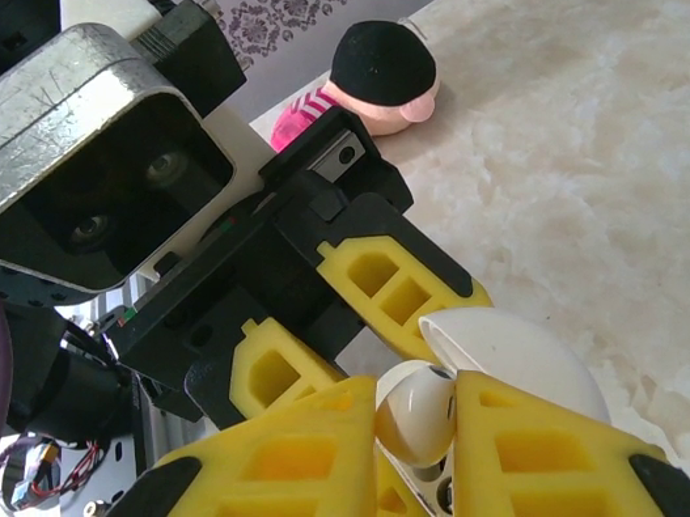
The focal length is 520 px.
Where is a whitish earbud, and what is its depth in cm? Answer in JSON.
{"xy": [417, 415], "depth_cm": 8.1}
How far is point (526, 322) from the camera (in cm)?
10.0
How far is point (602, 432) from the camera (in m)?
0.069
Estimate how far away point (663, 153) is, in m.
0.387
